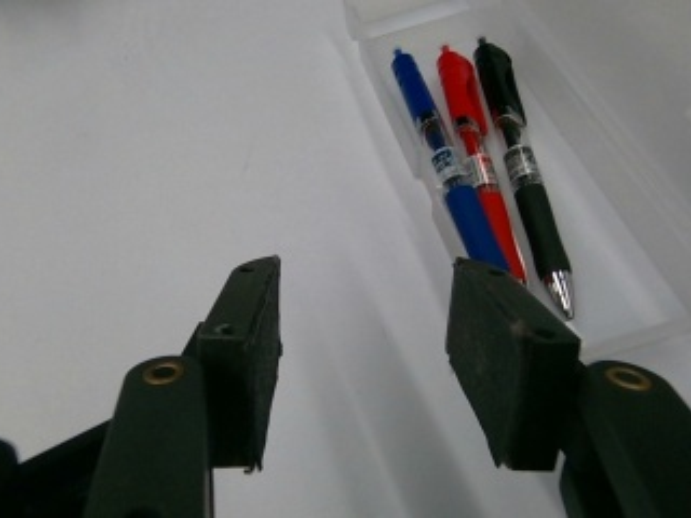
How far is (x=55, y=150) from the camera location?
24.2cm

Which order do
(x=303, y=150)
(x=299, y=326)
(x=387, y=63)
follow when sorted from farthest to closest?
(x=387, y=63) → (x=303, y=150) → (x=299, y=326)

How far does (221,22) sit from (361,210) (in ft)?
0.547

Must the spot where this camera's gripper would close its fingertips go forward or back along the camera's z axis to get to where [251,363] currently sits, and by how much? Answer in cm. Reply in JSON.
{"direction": "back", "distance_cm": 4.0}

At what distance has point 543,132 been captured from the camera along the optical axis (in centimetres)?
21.1

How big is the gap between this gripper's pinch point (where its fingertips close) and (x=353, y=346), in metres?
0.066

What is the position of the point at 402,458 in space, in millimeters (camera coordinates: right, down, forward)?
(18, 65, 154)

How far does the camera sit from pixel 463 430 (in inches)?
6.14

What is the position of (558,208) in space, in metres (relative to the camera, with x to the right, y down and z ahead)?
(0.084, -0.020, 0.192)

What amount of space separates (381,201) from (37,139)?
0.640ft

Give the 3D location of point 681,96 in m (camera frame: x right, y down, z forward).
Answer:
(0.147, -0.072, 0.213)

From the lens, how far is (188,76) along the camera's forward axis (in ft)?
0.848

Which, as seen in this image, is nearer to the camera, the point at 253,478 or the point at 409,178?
the point at 253,478

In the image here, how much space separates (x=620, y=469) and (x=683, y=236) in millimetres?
158

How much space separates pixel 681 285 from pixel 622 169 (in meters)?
0.053

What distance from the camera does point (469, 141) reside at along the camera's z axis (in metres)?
0.202

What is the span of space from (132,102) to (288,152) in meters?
0.103

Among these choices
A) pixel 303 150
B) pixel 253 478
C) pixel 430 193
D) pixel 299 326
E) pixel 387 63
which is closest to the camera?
pixel 253 478

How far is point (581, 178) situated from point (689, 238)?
0.143 feet

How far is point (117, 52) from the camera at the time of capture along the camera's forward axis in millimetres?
278

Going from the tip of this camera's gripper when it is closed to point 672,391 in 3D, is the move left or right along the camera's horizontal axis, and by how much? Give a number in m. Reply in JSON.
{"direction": "right", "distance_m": 0.043}

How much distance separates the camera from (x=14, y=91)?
27.2cm

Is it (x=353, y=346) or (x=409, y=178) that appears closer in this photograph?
(x=353, y=346)

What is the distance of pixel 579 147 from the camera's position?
204 millimetres

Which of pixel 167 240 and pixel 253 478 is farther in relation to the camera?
pixel 167 240

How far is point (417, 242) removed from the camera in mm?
191

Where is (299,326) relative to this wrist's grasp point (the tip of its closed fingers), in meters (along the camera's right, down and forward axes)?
(-0.020, 0.020, 0.066)
